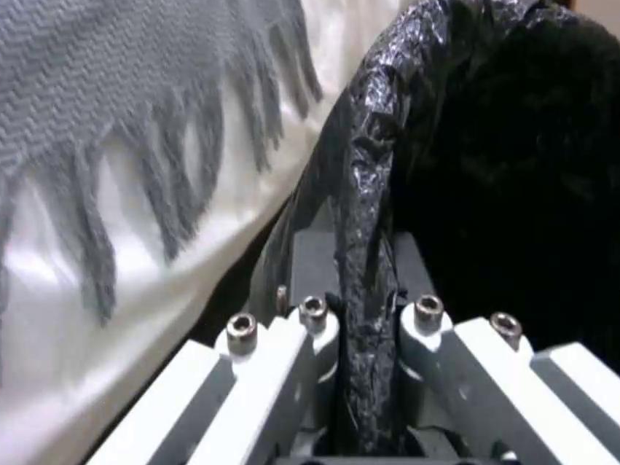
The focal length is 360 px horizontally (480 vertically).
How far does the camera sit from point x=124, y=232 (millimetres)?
253 millimetres
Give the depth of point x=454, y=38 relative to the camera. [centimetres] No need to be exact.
13 centimetres
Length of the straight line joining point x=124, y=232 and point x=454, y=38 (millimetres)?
231 millimetres
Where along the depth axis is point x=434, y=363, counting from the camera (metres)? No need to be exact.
0.09 metres
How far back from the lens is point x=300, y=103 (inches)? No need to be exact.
17 inches
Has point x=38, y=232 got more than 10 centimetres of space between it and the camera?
yes
